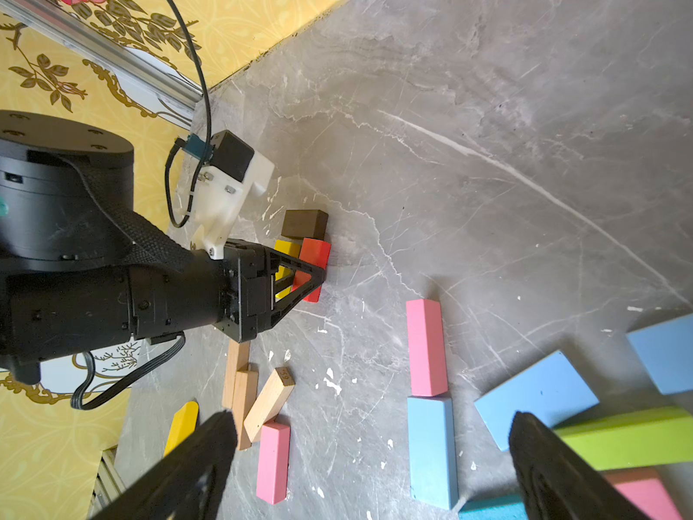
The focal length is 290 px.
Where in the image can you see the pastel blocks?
[535, 395]

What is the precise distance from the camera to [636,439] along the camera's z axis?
0.12 meters

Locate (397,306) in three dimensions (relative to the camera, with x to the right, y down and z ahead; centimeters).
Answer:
(4.5, 3.7, 24.7)

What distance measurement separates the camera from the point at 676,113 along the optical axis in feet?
0.51

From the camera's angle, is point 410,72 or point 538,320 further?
point 410,72

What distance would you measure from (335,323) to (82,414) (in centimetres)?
61.8

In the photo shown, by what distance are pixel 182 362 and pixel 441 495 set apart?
0.44m

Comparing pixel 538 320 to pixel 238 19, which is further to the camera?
pixel 238 19

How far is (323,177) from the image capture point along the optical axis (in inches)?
13.55

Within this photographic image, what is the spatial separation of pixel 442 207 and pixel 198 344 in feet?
1.33

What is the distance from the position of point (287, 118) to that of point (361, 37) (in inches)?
5.44

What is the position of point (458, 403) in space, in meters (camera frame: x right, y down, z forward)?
(0.080, 0.094, 0.201)

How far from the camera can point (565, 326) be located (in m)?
0.17

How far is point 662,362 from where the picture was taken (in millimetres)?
131

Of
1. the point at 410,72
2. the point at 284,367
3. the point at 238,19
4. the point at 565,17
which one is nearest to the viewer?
the point at 565,17

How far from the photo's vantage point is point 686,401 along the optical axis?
132mm

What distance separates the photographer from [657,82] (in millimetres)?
163

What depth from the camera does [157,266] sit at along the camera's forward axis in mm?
183
